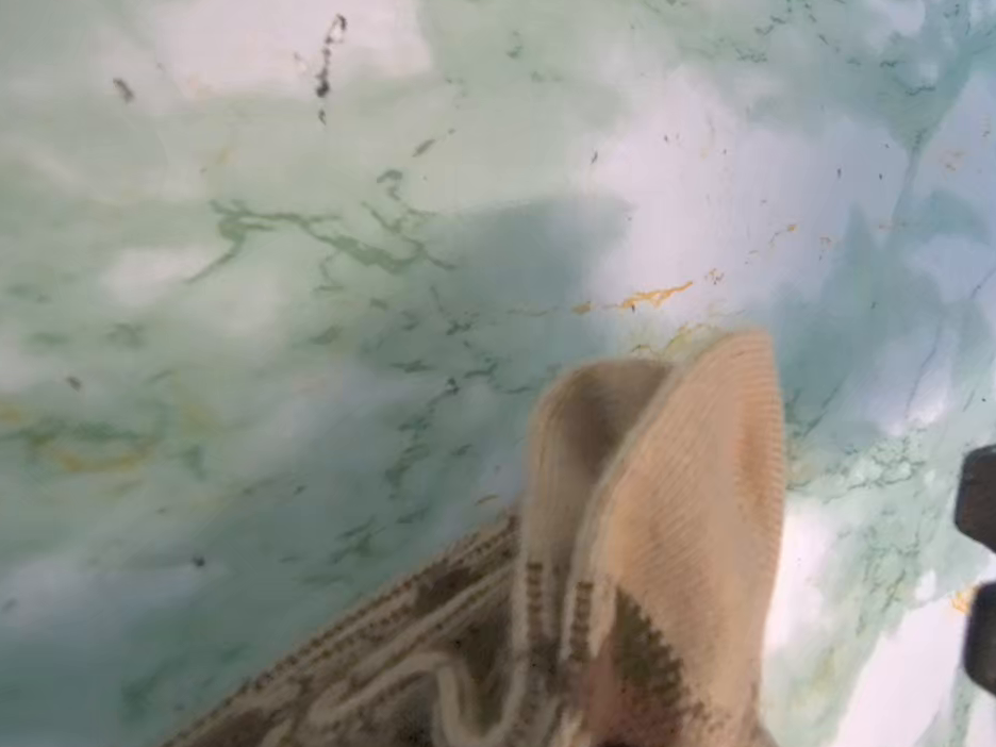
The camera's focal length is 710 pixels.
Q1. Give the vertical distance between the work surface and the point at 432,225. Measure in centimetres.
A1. 0.0 cm

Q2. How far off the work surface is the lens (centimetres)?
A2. 10.1 cm

